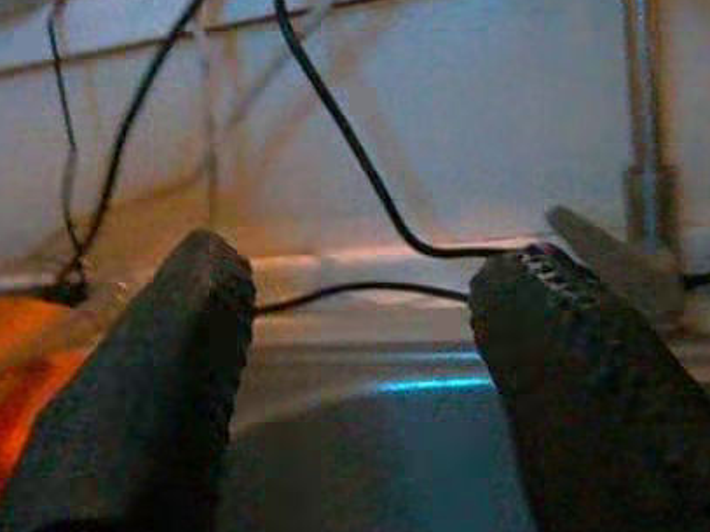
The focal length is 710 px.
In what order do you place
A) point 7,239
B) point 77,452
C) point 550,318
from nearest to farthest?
point 77,452 < point 550,318 < point 7,239

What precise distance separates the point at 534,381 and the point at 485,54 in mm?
349

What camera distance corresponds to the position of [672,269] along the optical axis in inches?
13.71

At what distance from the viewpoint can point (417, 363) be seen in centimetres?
40.0

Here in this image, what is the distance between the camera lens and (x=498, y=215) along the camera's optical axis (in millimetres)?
433

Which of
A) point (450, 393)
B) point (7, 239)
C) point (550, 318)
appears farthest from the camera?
point (7, 239)

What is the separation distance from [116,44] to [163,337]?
1.380 ft

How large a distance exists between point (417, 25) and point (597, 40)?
3.97 inches

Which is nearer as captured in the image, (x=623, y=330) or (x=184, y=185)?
(x=623, y=330)

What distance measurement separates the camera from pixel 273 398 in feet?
1.300

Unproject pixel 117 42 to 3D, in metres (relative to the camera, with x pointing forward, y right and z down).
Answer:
(0.440, -0.156, -0.146)

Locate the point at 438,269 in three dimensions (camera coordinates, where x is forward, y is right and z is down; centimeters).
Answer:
(45.2, 5.4, 0.2)

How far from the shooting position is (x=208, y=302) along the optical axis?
83 mm

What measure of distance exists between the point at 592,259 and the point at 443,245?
121 mm

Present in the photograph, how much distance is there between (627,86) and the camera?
1.153 ft

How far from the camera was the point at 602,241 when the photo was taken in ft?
1.127

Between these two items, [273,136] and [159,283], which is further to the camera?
[273,136]

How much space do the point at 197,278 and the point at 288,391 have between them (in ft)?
1.058

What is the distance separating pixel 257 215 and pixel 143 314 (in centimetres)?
40.7

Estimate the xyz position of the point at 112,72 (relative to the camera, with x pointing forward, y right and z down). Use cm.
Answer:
(46.0, -16.6, -13.2)

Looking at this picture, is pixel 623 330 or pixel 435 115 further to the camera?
pixel 435 115

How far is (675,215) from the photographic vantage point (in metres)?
0.365

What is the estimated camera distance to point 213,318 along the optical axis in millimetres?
82
